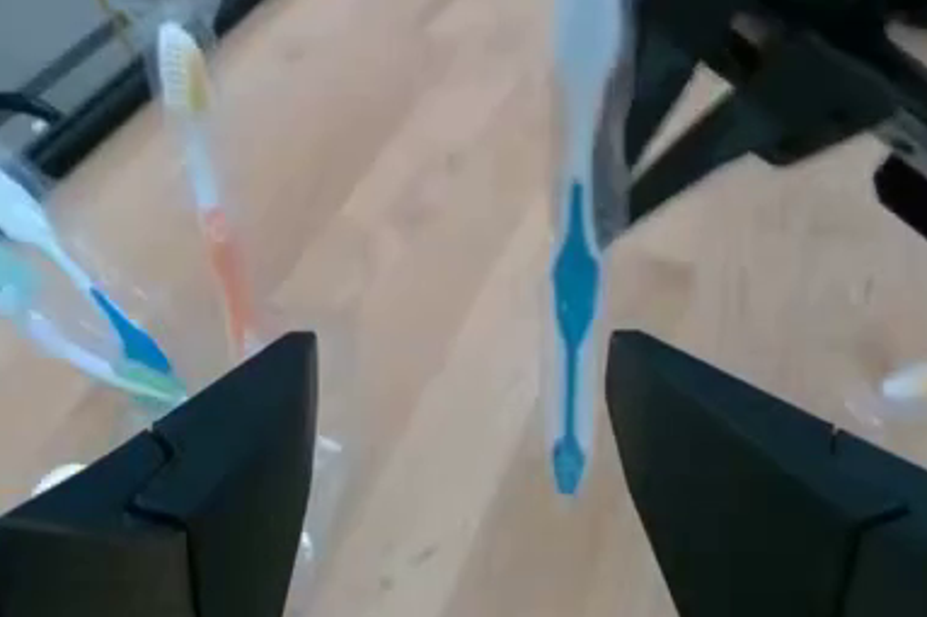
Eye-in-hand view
[request] is the wrapped blue-and-white toothbrush located at (x=574, y=214) left of the jaws
Return a boolean.
[reply] False
[request] how far ahead along the gripper direction is the wrapped blue-and-white toothbrush located at (x=574, y=214)
Measure in centimeters. No need to be exact.
[reply] Around 8 centimeters forward.
